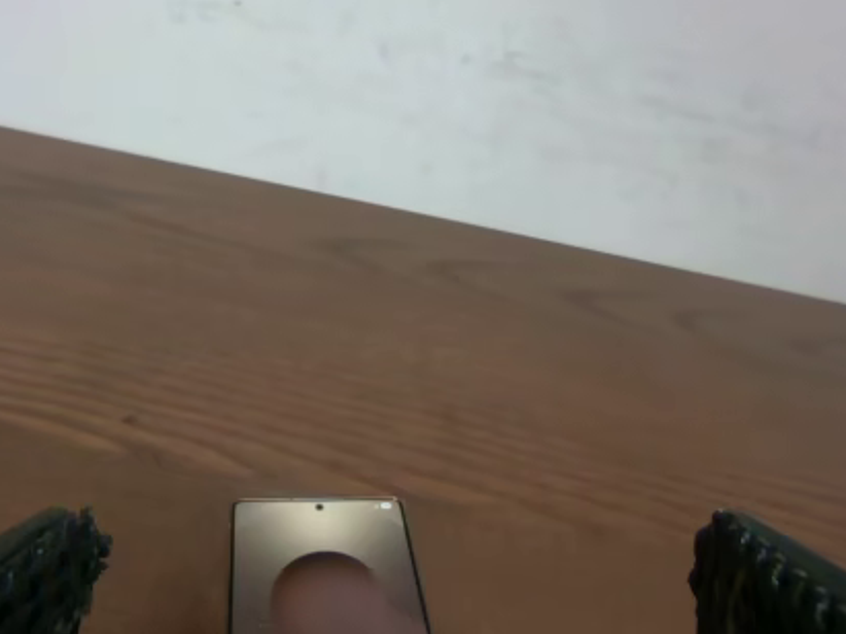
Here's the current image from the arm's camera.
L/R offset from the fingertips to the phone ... Left: 27 mm
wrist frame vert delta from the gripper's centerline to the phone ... Down: 146 mm
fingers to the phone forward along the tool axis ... 115 mm
